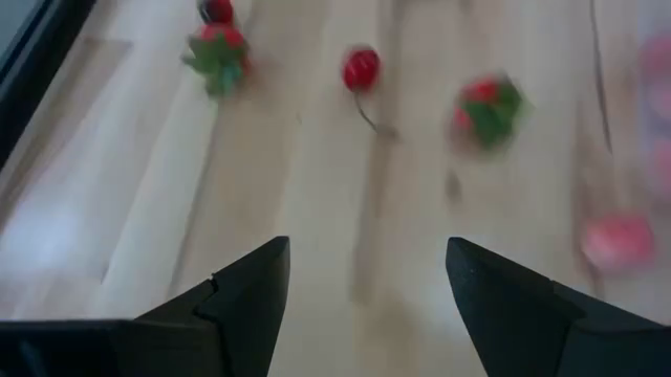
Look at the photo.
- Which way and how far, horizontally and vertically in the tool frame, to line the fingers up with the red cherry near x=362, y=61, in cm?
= right: 0.3 and up: 6.0
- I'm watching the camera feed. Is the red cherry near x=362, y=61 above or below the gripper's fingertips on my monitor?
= above
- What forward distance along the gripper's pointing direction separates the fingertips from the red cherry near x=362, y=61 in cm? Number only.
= 11.4
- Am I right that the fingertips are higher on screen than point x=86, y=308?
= yes
